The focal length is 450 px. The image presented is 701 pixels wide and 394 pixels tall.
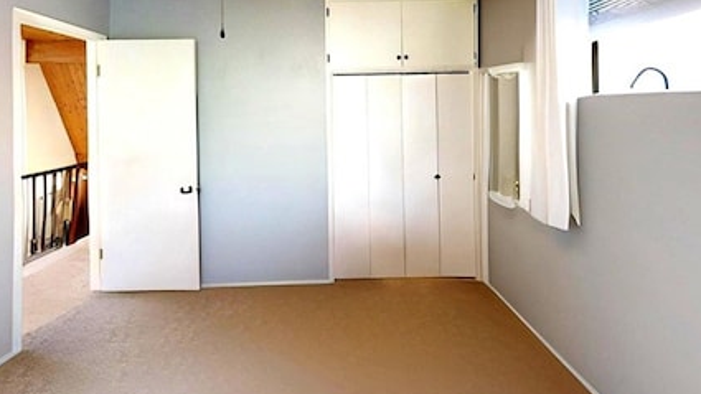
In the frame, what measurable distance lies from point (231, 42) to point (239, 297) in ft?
6.86

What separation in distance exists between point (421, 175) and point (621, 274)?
2006 mm

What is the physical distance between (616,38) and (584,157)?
57 cm

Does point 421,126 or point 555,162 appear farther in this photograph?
point 421,126

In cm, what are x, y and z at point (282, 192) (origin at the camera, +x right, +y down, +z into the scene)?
(-58, -5, 380)

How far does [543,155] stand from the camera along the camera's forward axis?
90.9 inches

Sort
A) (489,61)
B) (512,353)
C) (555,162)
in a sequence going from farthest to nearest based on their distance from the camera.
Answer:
(489,61)
(512,353)
(555,162)

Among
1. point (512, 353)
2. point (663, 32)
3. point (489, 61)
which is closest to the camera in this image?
point (663, 32)

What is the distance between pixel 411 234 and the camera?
12.8 feet

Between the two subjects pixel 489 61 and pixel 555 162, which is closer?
pixel 555 162

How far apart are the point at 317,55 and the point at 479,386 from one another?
2.70 meters

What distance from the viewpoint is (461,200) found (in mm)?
3864

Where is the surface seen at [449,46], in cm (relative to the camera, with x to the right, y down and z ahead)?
(83, -126, 365)

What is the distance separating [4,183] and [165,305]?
1.39 metres

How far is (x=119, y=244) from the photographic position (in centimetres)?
367

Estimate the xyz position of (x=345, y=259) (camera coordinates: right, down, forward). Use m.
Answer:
(-0.04, 0.53, 3.90)

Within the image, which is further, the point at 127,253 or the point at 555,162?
the point at 127,253

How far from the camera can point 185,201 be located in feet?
12.0

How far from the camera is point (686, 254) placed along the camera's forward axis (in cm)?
162

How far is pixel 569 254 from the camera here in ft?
7.89

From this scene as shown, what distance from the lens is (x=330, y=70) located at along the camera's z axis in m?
3.68

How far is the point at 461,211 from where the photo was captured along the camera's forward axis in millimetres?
3875

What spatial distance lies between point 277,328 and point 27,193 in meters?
3.37
